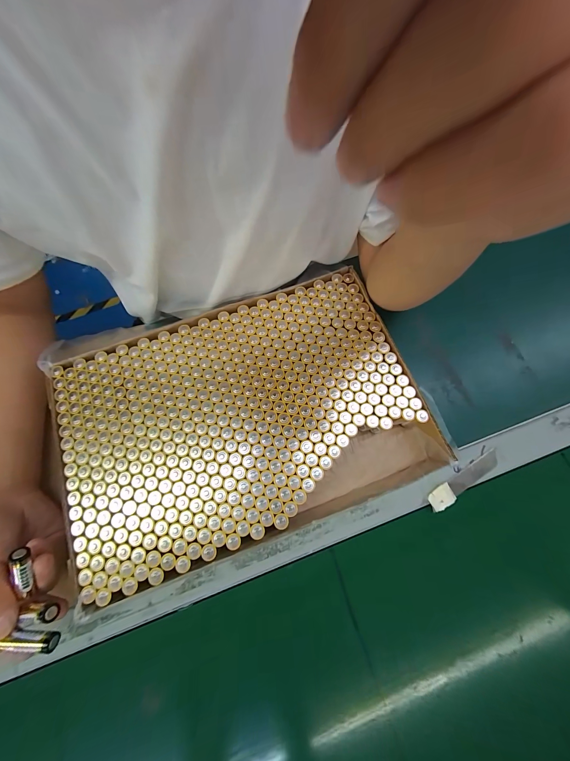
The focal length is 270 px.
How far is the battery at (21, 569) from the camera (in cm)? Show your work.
Edges: (17, 549), (25, 598)
Actual size ≈ 4.3 cm
Size in pixels = √((25 - 17)² + (598 - 549)²) = 50 px
Distance from the camera = focal length · actual size / size in pixels = 270 · 4.3 / 50 = 23.2 cm
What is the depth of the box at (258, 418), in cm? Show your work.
Edges: (63, 509), (406, 367)
Actual size ≈ 42.6 cm
Size in pixels = √((406 - 63)² + (509 - 367)²) = 371 px
Distance from the camera = focal length · actual size / size in pixels = 270 · 42.6 / 371 = 31.0 cm
